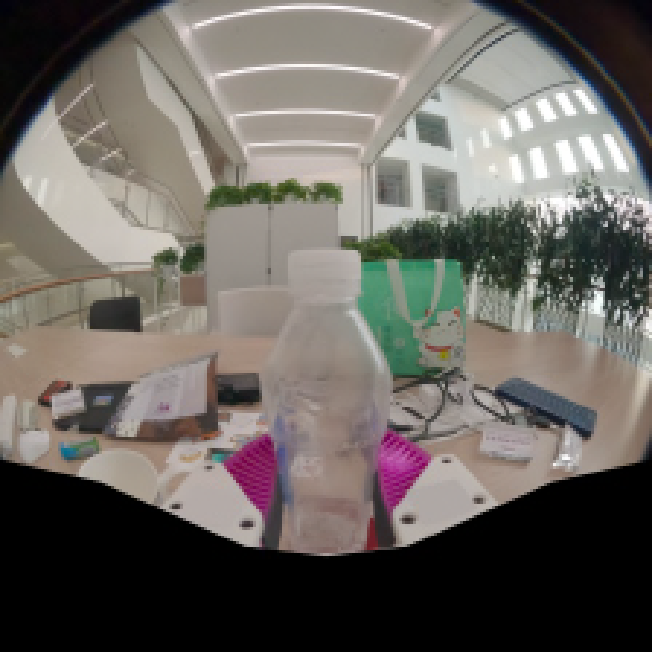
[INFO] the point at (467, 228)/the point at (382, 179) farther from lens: point at (382, 179)
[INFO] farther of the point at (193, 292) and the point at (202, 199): point at (202, 199)
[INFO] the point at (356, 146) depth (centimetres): 677
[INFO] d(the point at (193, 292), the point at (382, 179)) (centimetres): 632
